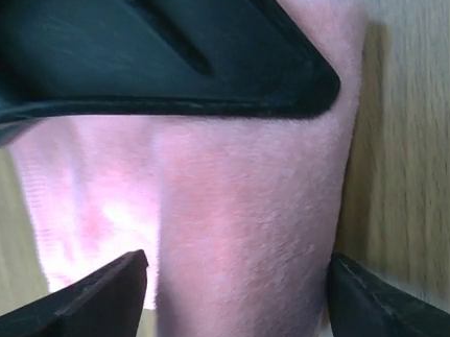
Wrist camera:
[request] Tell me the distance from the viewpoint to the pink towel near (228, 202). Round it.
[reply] Roughly 5in
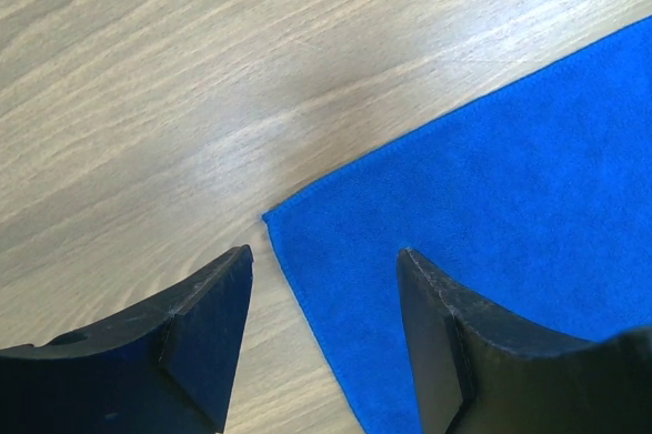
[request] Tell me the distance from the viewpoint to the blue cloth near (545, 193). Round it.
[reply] Roughly 10in
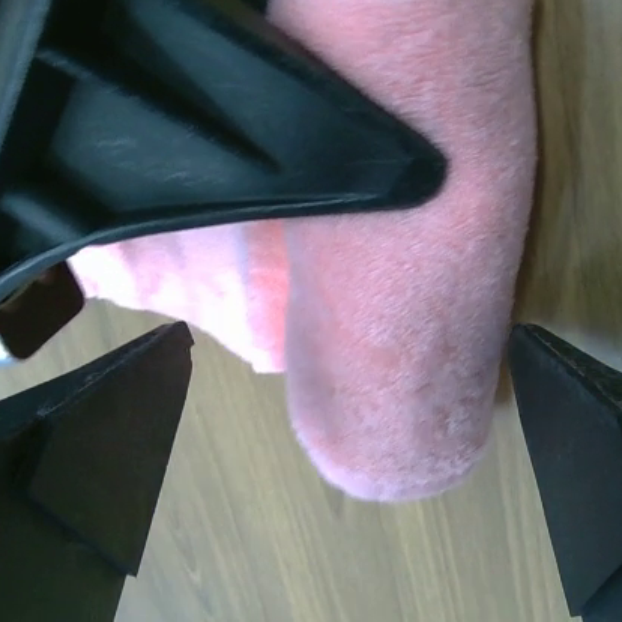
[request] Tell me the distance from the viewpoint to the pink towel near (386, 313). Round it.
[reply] Roughly 5in
